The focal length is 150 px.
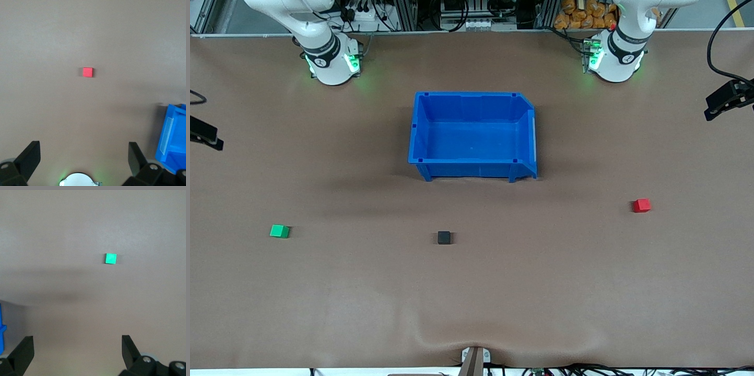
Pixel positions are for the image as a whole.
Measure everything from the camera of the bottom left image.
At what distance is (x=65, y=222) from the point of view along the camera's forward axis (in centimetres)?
54.4

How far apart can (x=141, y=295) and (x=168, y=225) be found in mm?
272

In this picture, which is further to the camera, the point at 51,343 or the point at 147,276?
the point at 51,343

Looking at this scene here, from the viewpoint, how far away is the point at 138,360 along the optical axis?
0.107 m

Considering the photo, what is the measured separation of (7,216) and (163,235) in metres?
0.580

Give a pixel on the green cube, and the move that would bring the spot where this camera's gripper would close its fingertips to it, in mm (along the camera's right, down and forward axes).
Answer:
[110,258], offset (78, -147, 380)

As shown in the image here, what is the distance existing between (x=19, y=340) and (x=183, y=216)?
812 mm

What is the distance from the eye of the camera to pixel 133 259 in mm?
567

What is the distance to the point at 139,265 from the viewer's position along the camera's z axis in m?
0.572

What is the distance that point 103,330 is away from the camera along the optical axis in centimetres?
62.8

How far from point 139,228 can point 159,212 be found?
8.5cm

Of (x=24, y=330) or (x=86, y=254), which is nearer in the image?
(x=86, y=254)

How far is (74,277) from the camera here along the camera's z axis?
58.5cm

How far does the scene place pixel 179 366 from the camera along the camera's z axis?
0.312 ft

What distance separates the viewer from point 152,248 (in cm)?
55.8

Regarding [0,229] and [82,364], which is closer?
[0,229]

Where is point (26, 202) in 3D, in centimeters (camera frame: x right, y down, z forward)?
(-24.1, -29.2, 53.2)

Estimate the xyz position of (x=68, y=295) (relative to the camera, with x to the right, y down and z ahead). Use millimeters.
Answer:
(-101, 49, 600)
